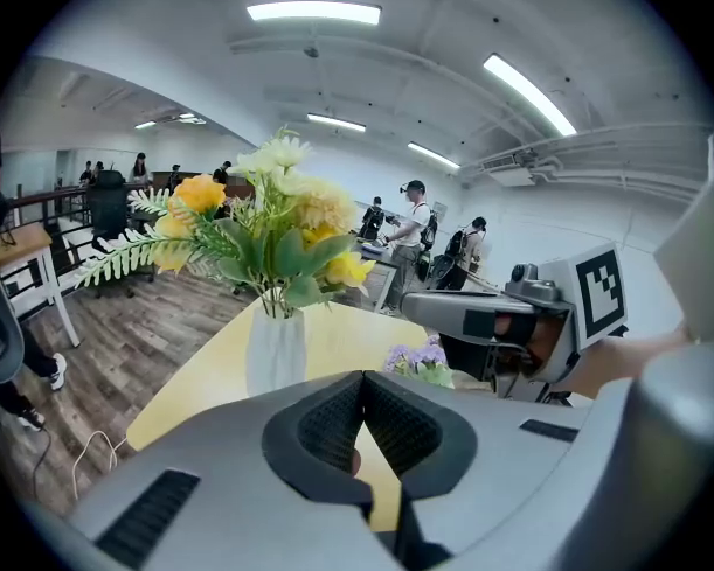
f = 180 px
The white vase located at (277,352) is how far from the camera? Use a full sentence.
Answer:
The distance between the camera and the white vase located at (277,352) comes out to 17.7 centimeters.
Let me know the depth of point (307,320). Use a full sentence.
Answer:
Measured from the camera, point (307,320) is 56.5 centimeters away.
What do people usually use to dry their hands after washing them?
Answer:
A towel
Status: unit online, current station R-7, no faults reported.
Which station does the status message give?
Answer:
The current station is R-7.
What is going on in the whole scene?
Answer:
A wide-angle view looks past a gripper's closed jaws at a pale yellow table with artificial-looking flowers on it. Another handheld device with a square marker is held by an arm on the right. Behind them, several people, some wearing backpacks, stand around a white room with long ceiling lights.
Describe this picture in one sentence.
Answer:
A gripper points toward a table with flowers on it in a large bright room where several people are standing in the background.
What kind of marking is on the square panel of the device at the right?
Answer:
A black and white blocky square code
Based on this photo, what's the distance between point (375,253) and the white vase located at (277,352)? Use a full sentence.
Answer:
A straight line from point (375,253) to the white vase located at (277,352) would be 168.3 centimeters long.
